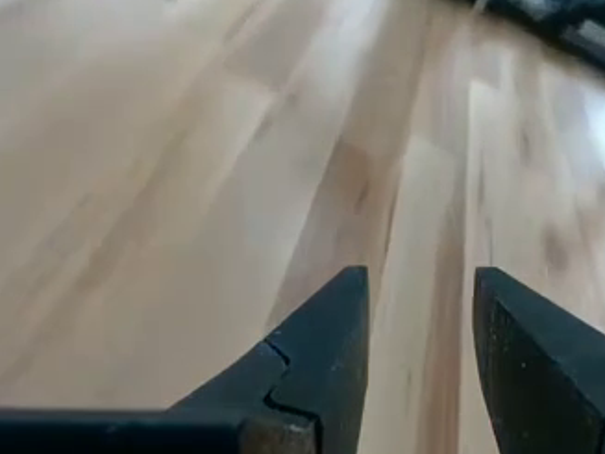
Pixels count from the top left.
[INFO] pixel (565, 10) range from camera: 65.0 cm
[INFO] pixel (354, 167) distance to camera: 34.2 cm
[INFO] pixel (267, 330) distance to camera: 24.3 cm
